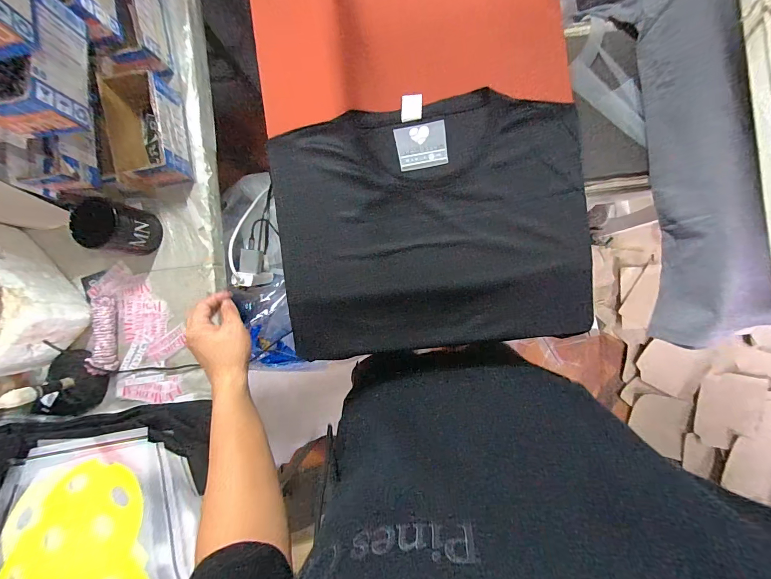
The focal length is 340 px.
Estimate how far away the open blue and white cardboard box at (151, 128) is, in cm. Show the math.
Opposite edges: (145, 70), (145, 185)
True size ≈ 19.3 cm
Size in pixels = 185 - 70 = 115 px
Distance from the camera = focal length · true size / size in pixels = 340 · 19.3 / 115 = 57.1 cm
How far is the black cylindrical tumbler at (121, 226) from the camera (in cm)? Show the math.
Opposite edges: (69, 220), (163, 232)
True size ≈ 15.6 cm
Size in pixels = √((163 - 69)² + (232 - 220)²) = 95 px
Distance from the camera = focal length · true size / size in pixels = 340 · 15.6 / 95 = 55.8 cm
